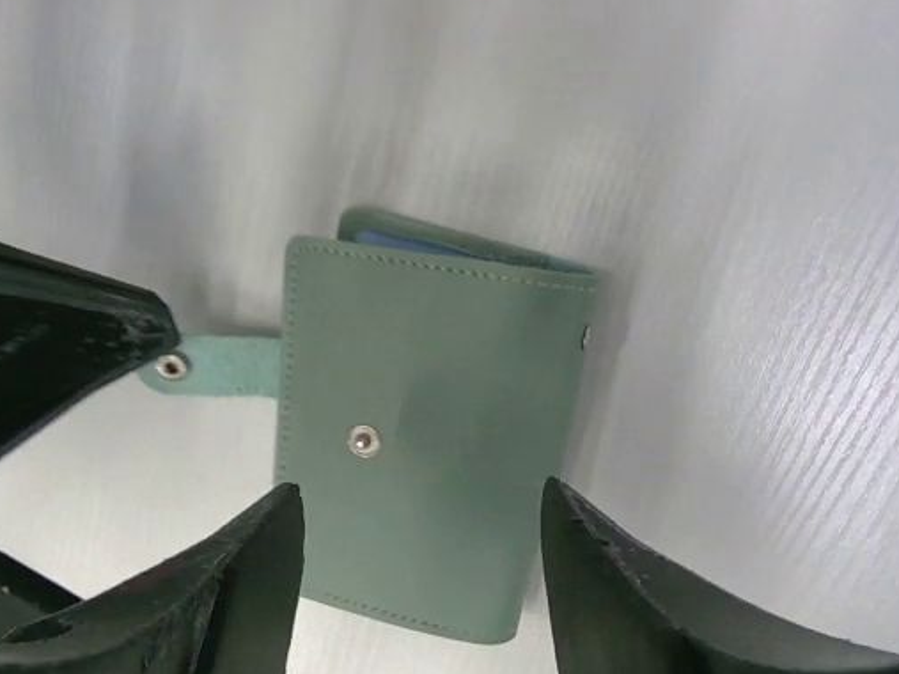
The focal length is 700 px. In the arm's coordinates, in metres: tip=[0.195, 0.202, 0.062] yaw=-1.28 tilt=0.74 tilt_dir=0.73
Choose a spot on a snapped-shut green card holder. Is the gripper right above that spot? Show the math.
Snapped-shut green card holder: at (431, 360)
Where the gripper would land: (477, 450)
Gap right in the picture ≈ -0.012 m
Gap up in the picture ≈ 0.024 m
Picture right, in the arm's axes = (cos(yaw), sin(yaw)) = (cos(-1.28), sin(-1.28)) = (0.287, -0.958)
Picture up, in the arm's axes = (-sin(yaw), cos(yaw)) = (0.958, 0.287)
Move = gap right · picture right + gap up · picture up = -0.012 · (0.287, -0.958) + 0.024 · (0.958, 0.287) = (0.020, 0.018) m
Target = tip + move = (0.195, 0.202) + (0.020, 0.018) = (0.215, 0.220) m
Distance to move = √(0.020² + 0.018²) = 0.027 m
Lined up (within 0.02 m)? 0.027 ≥ 0.02, so no
